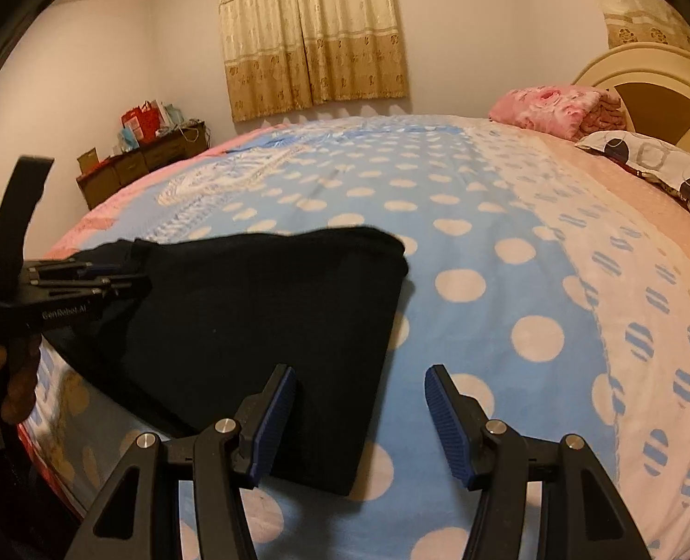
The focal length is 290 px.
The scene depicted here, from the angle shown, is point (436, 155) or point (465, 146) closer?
point (436, 155)

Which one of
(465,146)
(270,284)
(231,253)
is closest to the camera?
(270,284)

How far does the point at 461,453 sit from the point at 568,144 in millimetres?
883

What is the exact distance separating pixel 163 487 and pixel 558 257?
252 mm

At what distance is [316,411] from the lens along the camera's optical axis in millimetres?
113

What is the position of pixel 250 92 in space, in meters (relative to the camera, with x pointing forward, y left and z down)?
(1.933, 0.810, -1.593)

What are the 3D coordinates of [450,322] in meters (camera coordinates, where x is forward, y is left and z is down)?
(0.147, -0.058, 0.023)

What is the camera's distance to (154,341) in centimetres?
15.7

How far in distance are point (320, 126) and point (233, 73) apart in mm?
1717

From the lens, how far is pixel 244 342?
0.143 m

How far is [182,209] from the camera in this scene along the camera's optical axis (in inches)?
15.47

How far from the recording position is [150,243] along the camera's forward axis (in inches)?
9.02

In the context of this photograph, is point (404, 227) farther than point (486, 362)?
Yes

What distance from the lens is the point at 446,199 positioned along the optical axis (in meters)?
0.270

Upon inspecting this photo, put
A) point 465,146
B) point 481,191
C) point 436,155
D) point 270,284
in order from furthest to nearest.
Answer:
point 465,146, point 436,155, point 481,191, point 270,284

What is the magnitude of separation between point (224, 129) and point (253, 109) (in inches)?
15.64

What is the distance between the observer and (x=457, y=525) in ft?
0.258

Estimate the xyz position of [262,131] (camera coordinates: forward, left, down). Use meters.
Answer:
(1.139, 0.380, -0.680)

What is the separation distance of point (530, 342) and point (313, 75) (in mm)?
2360

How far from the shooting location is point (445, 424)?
0.280 ft

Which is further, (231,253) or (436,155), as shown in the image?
(436,155)

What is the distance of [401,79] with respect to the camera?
172.1 centimetres

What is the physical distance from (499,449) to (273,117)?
2.604 meters
